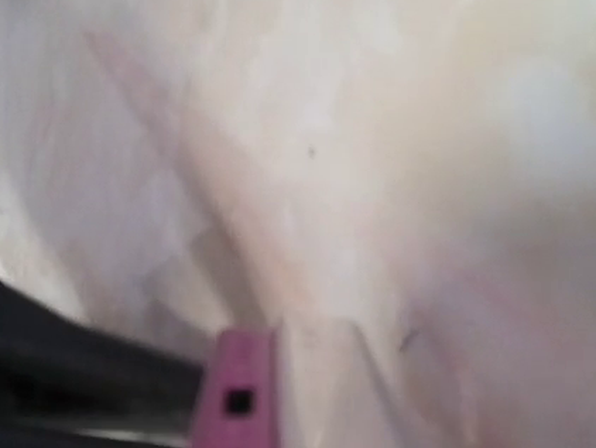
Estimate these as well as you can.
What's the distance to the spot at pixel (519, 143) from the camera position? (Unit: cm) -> 9.1 cm
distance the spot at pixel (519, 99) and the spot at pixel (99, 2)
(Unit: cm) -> 14.4 cm
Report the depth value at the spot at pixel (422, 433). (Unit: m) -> 0.102 m
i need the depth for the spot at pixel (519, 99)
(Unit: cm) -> 9.1 cm
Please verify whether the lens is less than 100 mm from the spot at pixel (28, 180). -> no
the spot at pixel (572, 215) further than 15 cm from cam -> no
